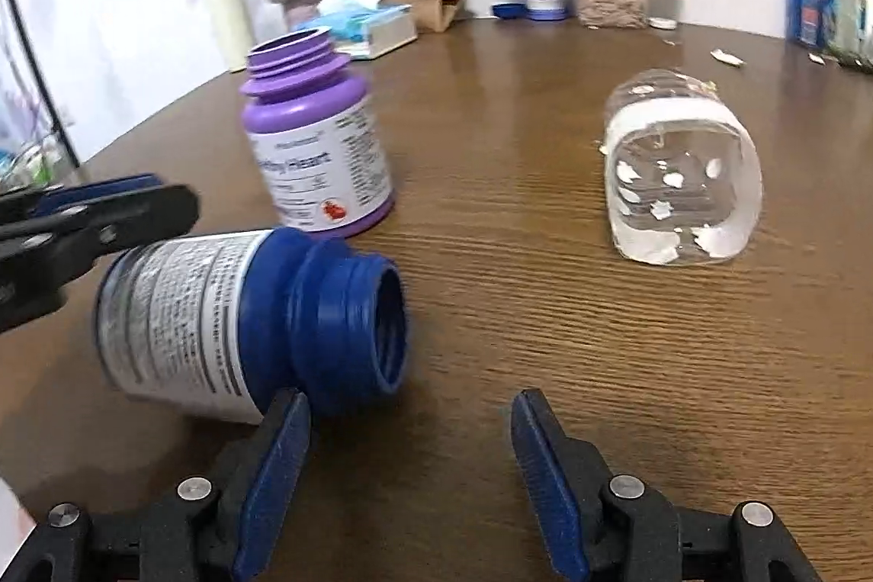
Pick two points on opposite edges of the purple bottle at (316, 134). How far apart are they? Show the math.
Actual size ≈ 5.9 cm
Edge pixels: (254, 151), (374, 120)
Size in pixels = √((374 − 254)² + (151 − 120)²) = 124 px
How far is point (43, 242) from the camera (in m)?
0.092
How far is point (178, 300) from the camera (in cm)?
12.3
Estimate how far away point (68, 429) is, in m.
0.168
